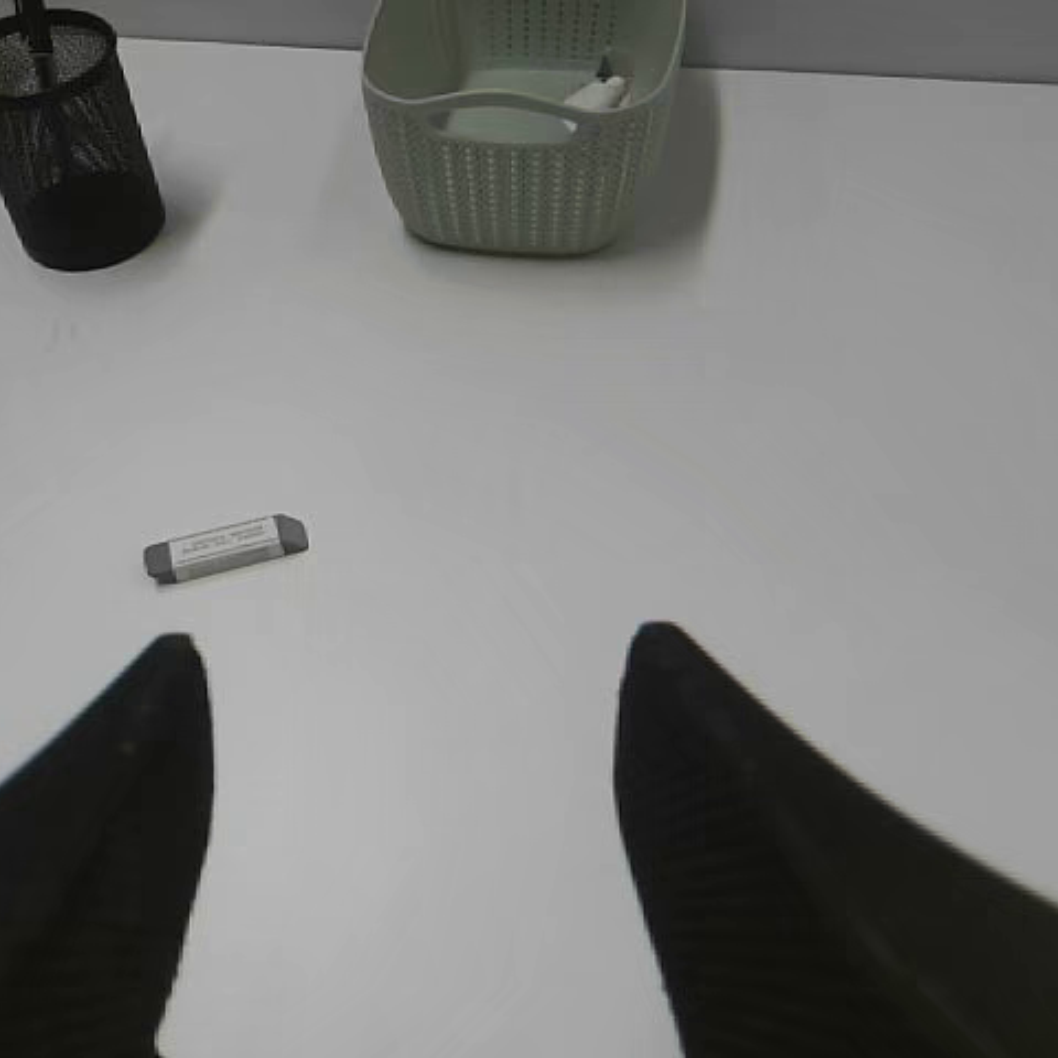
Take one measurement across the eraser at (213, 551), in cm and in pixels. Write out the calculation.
Actual size ≈ 6.5 cm
Edges: (145, 569), (306, 529)
Size in the image = √((306 - 145)² + (569 - 529)²) = 166 px
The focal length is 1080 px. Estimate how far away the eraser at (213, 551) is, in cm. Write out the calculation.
Depth = focal length × actual size / size in the image = 1080 × 6.5 / 166 = 42.3 cm
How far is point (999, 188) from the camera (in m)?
0.555
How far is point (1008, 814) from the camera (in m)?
0.354
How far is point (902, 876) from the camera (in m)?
0.073
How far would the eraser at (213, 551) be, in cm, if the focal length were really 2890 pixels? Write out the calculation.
Depth = focal length × actual size / size in the image = 2890 × 6.5 / 166 = 113.2 cm
